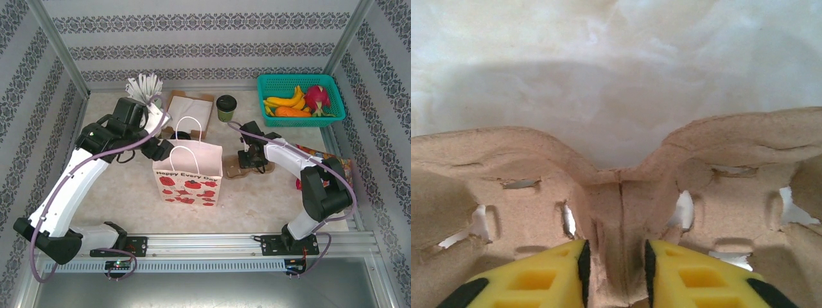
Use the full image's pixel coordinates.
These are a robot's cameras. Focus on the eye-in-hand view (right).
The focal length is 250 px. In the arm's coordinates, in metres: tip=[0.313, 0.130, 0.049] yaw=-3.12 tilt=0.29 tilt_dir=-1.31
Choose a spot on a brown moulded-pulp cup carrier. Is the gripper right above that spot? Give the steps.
Brown moulded-pulp cup carrier: at (508, 161)
Where the gripper would land: (618, 252)
Error right in the picture ≈ -0.041 m
Error up in the picture ≈ 0.034 m
Picture right, in the arm's axes = (cos(yaw), sin(yaw)) = (cos(-3.12), sin(-3.12)) = (-1.000, -0.022)
Picture up, in the arm's axes = (-sin(yaw), cos(yaw)) = (0.022, -1.000)
Move = error right × picture right + error up × picture up = -0.041 × (-1.000, -0.022) + 0.034 × (0.022, -1.000) = (0.042, -0.033) m
Target = tip + move = (0.313, 0.130) + (0.042, -0.033) = (0.355, 0.097) m
Distance to move = √(0.042² + (-0.033)²) = 0.053 m
Lined up (within 0.02 m)? 0.053 ≥ 0.02, so no
